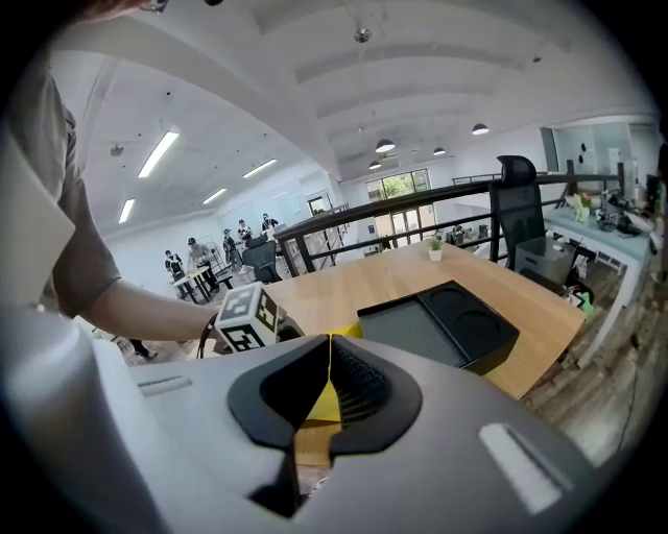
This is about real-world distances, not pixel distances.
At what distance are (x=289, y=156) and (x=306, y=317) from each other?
599.0 cm

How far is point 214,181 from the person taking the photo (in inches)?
194.29

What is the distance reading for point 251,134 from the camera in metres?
3.325

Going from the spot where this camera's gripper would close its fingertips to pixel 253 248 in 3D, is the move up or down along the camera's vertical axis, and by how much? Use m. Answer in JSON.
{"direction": "up", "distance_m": 0.228}

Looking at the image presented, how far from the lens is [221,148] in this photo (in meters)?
3.358

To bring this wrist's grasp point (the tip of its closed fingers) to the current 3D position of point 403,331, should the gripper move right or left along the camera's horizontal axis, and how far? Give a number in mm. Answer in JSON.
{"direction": "right", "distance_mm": 144}

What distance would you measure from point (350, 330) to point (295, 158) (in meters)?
6.021

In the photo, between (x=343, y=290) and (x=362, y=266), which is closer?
(x=343, y=290)

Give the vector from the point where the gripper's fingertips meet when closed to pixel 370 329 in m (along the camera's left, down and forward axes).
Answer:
(-0.085, 0.090, 0.209)

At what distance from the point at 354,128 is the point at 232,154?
4057 mm

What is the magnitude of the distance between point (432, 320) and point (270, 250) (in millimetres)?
1977

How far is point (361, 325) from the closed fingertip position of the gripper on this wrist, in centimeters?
25.1

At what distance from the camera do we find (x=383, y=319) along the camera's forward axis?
1.071 feet

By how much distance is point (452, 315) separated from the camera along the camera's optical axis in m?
0.250

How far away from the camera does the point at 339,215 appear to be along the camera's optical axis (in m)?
0.981

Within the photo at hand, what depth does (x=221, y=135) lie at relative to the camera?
2801mm

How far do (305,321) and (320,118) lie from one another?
5.112 m

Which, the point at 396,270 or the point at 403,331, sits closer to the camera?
the point at 403,331

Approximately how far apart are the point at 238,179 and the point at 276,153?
6.140 ft

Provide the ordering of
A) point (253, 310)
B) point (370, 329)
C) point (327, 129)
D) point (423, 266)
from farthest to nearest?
point (327, 129), point (423, 266), point (370, 329), point (253, 310)

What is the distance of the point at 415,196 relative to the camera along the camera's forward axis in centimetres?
85.2

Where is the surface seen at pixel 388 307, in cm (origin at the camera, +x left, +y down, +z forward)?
(-13.0, 10.6, 35.0)

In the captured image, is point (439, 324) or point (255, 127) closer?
point (439, 324)

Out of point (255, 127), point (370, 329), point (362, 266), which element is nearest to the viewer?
point (370, 329)

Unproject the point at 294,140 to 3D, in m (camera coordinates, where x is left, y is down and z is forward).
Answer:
(0.579, -1.832, 1.994)

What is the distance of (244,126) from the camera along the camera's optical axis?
2910mm

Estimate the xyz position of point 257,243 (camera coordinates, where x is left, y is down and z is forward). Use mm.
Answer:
(1029, -248, 2004)
